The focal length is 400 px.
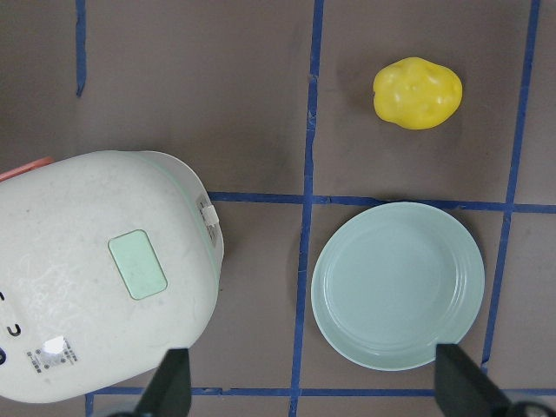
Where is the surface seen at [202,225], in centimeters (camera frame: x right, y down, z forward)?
(-6.2, 1.5, 30.9)

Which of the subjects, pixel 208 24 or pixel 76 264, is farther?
pixel 208 24

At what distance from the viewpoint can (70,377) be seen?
278 millimetres

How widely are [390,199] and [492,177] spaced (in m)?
0.121

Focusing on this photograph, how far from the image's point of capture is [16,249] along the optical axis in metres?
0.259

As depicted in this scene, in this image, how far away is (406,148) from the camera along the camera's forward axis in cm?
45.3

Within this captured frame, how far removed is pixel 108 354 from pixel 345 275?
0.887ft

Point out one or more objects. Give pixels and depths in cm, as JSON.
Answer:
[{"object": "button", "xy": [137, 264], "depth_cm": 26.6}]

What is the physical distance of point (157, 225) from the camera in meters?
0.267

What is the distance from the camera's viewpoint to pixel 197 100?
16.95 inches

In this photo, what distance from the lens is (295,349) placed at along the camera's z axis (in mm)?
487

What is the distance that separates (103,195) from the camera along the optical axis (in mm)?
259

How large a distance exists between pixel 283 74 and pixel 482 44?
0.725 ft

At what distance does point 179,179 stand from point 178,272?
0.083 meters

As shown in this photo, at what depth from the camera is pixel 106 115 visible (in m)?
0.427

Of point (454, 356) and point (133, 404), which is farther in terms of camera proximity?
point (133, 404)

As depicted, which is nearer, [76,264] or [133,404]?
[76,264]

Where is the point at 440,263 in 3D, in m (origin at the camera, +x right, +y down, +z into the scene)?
(0.184, 0.068, 0.472)
